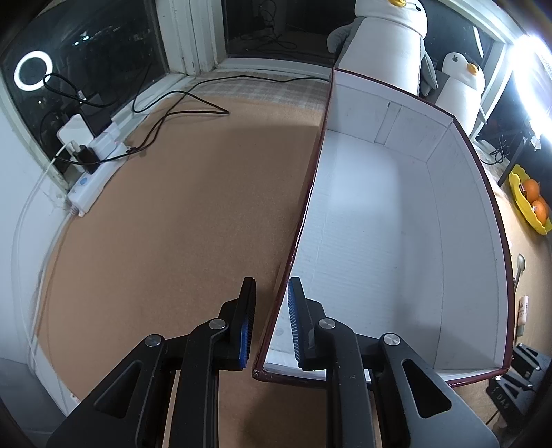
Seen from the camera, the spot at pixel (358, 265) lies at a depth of 19.2 cm.
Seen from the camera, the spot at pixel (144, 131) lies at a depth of 29.5 cm.
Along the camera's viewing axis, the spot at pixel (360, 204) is 22.4 cm out.
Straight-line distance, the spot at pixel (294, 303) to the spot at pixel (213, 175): 19.6 cm.
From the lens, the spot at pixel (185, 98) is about 34.4 cm away.
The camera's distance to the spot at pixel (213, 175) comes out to 24.2 cm.
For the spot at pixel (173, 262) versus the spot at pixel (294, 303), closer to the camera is the spot at pixel (294, 303).
